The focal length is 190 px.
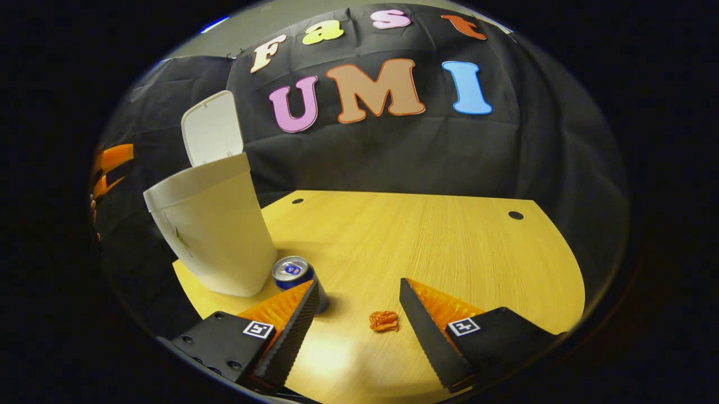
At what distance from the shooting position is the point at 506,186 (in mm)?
573

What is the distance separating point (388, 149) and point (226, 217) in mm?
641

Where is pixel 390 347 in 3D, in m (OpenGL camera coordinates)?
(0.046, -0.186, -0.181)

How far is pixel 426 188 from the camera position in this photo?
2.350ft

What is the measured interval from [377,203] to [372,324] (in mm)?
484

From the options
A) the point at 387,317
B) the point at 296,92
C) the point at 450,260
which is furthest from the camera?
the point at 296,92

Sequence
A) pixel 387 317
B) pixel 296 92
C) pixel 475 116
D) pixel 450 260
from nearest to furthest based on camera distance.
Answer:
pixel 387 317
pixel 450 260
pixel 475 116
pixel 296 92

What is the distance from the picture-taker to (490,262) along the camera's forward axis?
285 millimetres

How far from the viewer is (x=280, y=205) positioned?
745 mm

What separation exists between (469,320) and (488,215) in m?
0.53

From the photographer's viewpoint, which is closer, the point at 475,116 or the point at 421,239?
the point at 421,239

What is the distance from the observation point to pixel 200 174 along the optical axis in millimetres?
196

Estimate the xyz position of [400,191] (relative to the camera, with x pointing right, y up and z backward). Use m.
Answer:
(0.195, 0.138, -0.762)

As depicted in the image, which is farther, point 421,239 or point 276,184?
point 276,184

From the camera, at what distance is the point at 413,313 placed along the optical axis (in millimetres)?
111

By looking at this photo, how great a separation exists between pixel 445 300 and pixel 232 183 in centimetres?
33.8

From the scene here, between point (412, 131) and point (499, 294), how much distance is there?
665mm

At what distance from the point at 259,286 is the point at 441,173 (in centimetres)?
73.6

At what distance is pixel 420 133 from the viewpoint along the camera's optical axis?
0.61m

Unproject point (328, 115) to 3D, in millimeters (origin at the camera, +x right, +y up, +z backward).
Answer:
(-111, 510, -678)

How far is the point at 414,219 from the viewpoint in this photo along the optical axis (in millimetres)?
500

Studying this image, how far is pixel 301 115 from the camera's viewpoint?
2.312 ft

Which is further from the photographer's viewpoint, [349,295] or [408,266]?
[408,266]
